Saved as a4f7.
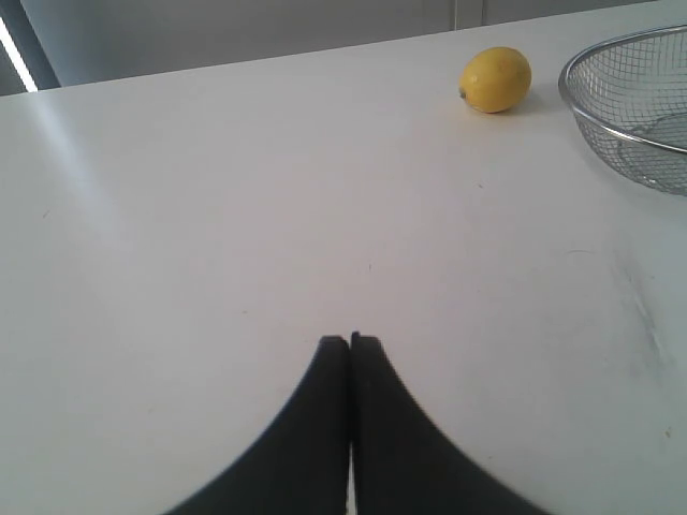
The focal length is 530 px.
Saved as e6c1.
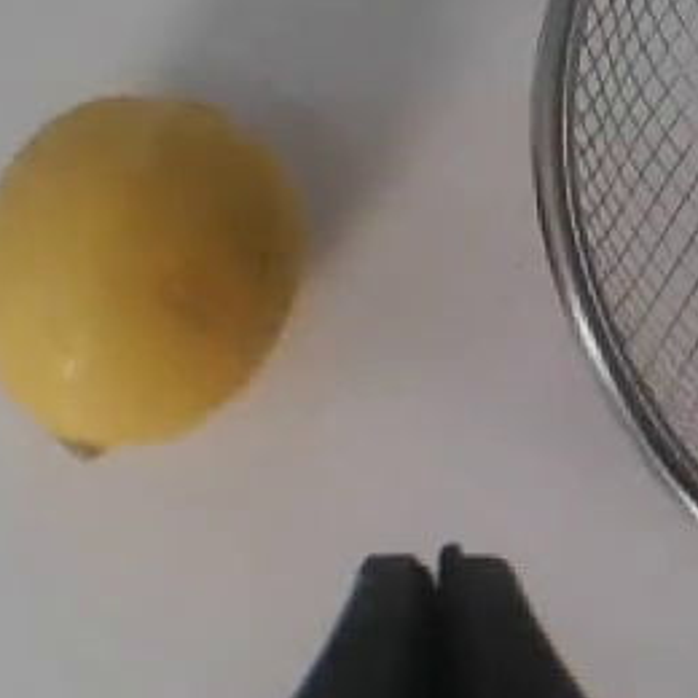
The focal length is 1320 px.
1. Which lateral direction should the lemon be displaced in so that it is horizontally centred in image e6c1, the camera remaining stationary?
Right
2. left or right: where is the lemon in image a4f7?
Right
